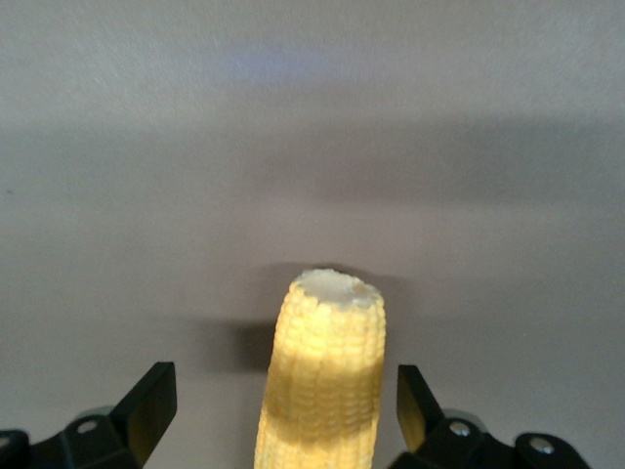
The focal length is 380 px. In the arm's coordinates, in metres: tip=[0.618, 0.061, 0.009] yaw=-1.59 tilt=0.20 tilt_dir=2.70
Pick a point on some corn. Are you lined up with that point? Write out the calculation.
Corn: pixel (319, 412)
Going straight down, the gripper lands at: (290, 373)
Gap right in the picture ≈ 0.014 m
Gap up in the picture ≈ 0.005 m (as if seen from straight overhead; perspective puts the point's pixel below the landing spot)
Picture right, in the arm's axes = (cos(yaw), sin(yaw)) = (cos(-1.59), sin(-1.59)) = (-0.019, -1.000)
Picture up, in the arm's axes = (-sin(yaw), cos(yaw)) = (1.000, -0.019)
Move = gap right * picture right + gap up * picture up = 0.014 * (-0.019, -1.000) + 0.005 * (1.000, -0.019) = (0.005, -0.014) m
Target = tip + move = (0.618, 0.061) + (0.005, -0.014) = (0.623, 0.047) m
Distance to move = sqrt(0.005^2 + (-0.014)^2) = 0.015 m
Lined up (within 0.02 m)? 0.015 < 0.02, so yes
